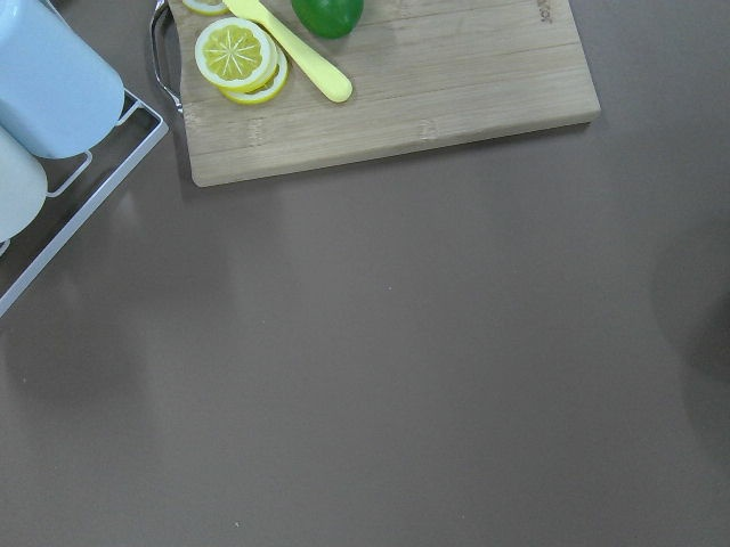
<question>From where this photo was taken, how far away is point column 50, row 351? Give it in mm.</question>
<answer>388 mm</answer>
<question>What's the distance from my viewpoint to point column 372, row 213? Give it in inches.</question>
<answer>16.5 in</answer>
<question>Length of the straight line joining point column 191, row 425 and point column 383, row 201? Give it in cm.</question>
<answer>22.2 cm</answer>
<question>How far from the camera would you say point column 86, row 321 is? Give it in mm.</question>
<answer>393 mm</answer>
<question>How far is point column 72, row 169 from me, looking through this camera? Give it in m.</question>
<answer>0.408 m</answer>
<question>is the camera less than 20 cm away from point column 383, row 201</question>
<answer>no</answer>
